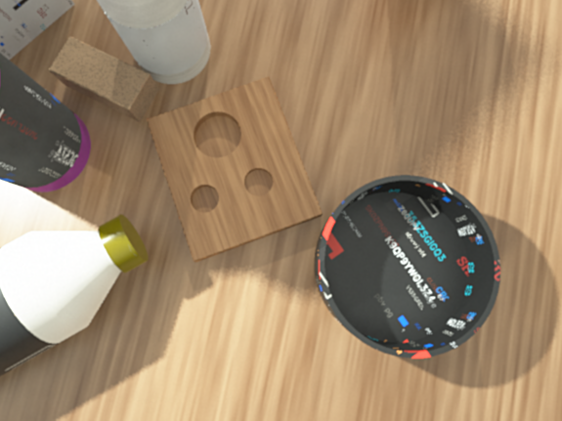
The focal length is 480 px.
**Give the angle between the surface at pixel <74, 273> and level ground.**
~33 degrees.

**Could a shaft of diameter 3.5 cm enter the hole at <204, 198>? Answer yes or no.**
No.

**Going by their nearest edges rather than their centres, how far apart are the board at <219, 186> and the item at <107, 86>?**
~0.6 cm.

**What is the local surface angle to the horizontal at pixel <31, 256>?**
~37 degrees.

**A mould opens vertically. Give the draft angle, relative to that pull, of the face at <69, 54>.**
~90 degrees.

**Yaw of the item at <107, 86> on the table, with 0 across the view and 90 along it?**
~27 degrees.

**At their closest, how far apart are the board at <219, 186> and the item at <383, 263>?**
~0.5 cm.

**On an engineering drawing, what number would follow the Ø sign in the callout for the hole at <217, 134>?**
~3.0 cm.

